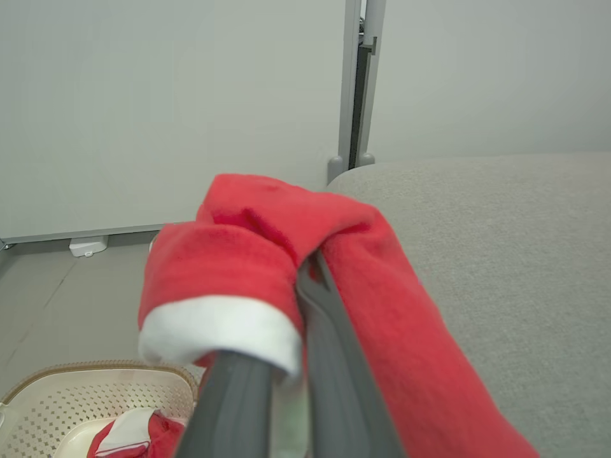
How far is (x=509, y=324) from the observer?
25.4cm

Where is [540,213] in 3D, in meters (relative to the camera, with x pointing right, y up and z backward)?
(0.272, 0.018, -0.361)

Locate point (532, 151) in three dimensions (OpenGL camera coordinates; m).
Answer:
(0.607, 0.207, -0.833)

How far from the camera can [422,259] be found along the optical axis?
1.055ft

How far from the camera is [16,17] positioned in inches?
20.25

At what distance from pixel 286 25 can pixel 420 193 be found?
0.432m

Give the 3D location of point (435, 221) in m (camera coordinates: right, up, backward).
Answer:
(0.150, 0.009, -0.365)

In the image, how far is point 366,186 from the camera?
17.96 inches

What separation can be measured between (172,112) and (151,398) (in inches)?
21.94

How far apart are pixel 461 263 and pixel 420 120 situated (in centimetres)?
54.1

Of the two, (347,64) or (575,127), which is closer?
(347,64)

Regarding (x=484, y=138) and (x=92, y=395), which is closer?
(x=92, y=395)

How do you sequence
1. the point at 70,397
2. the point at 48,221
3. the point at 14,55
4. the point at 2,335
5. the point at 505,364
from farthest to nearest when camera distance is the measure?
1. the point at 48,221
2. the point at 2,335
3. the point at 14,55
4. the point at 70,397
5. the point at 505,364

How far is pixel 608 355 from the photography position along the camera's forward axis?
228 mm

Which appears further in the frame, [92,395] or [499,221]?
[92,395]

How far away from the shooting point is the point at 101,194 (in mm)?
757

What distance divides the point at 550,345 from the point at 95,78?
814mm

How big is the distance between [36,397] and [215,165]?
549 millimetres

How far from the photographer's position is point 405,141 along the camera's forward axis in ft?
2.550

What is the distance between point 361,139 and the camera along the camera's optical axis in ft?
2.504

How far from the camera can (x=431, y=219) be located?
0.368m

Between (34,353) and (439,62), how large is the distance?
106.9 centimetres

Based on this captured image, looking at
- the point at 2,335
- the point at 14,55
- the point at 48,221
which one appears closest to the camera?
the point at 14,55
